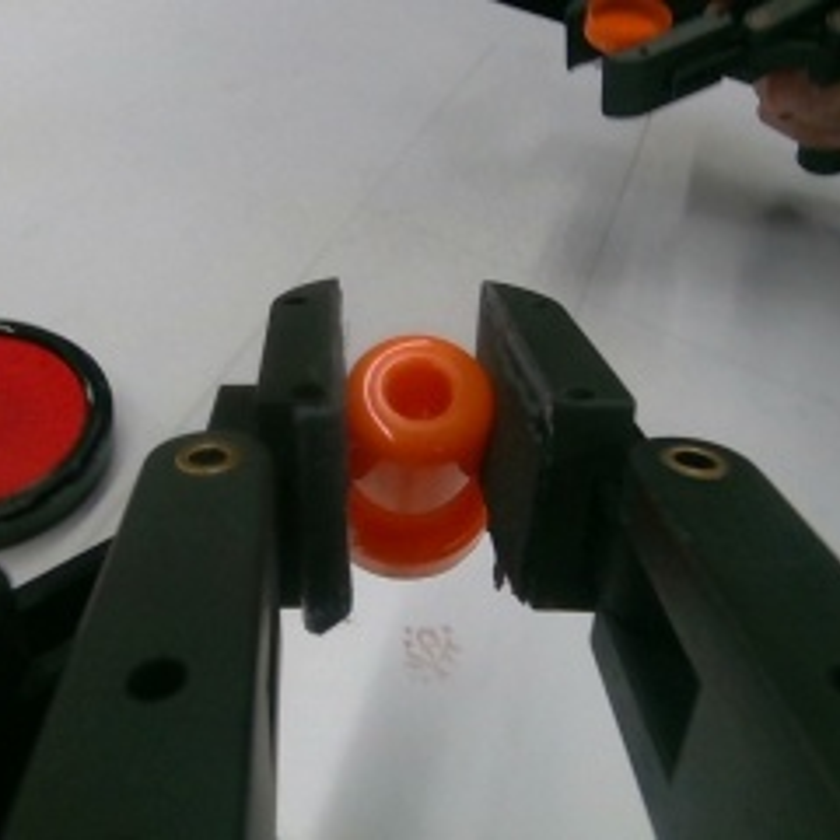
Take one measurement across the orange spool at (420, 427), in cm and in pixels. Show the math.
Physical size ≈ 3.2 cm
Edges: (420, 337), (420, 575)
Size in pixels = 575 - 337 = 238 px
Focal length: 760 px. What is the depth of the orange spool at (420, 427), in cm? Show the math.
Distance = focal length × physical size / size in pixels = 760 × 3.2 / 238 = 10.2 cm
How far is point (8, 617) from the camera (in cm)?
6.1
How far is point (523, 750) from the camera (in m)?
0.172
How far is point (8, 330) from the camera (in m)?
0.208
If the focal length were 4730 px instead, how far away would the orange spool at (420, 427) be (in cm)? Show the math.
Distance = focal length × physical size / size in pixels = 4730 × 3.2 / 238 = 63.6 cm
